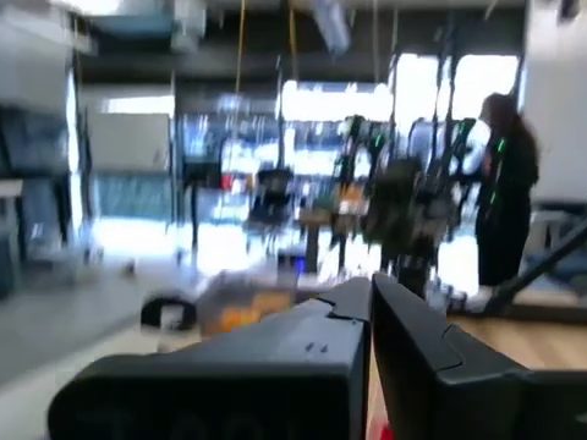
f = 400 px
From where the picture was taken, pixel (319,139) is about 4.18 m away.
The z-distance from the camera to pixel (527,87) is 3.56 m.
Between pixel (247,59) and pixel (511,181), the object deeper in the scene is pixel (247,59).
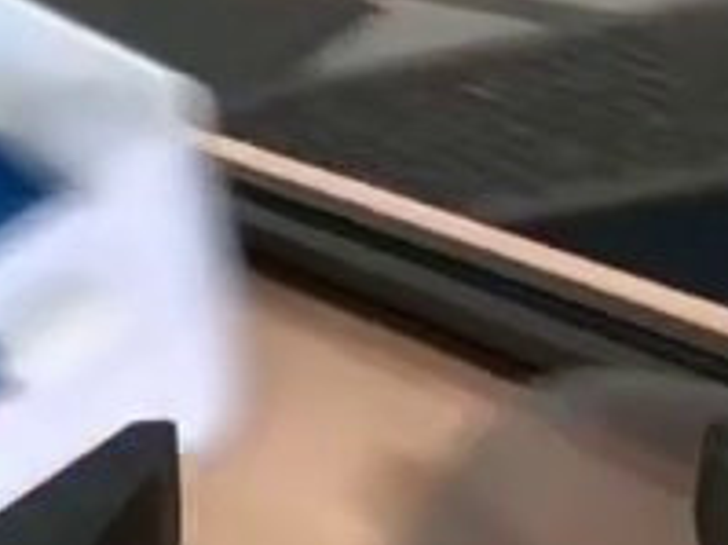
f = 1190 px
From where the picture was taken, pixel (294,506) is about 0.27 m away.
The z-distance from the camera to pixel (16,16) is 0.32 m.
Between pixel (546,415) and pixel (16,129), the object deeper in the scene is pixel (16,129).
